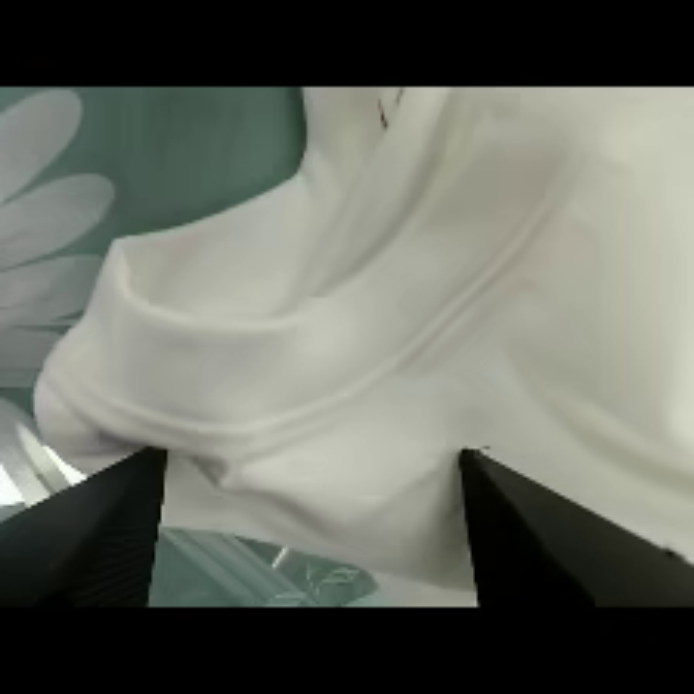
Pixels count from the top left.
What depth would a depth sensor at the camera report for the spot at pixel (88, 131)?
A. 6 in
B. 4 in
A
Which is further into the scene, the spot at pixel (20, 478) or the spot at pixel (32, 116)?
A. the spot at pixel (20, 478)
B. the spot at pixel (32, 116)
A
What is the direct line distance between the spot at pixel (20, 478) and the spot at pixel (32, 116)?
A. 3 in
B. 1 in
C. 2 in
A
How far back from the lens is the spot at pixel (26, 404)?
A. 29 in
B. 7 in
C. 14 in
B
Say the depth of the spot at pixel (116, 199).
A. 3 in
B. 13 in
C. 25 in
D. 7 in
D
What's the camera's distance to the spot at pixel (32, 218)?
A. 6 in
B. 11 in
A
Give the depth of the spot at pixel (134, 218) relative to the camera.
A. 4 in
B. 7 in
C. 2 in
D. 1 in
B
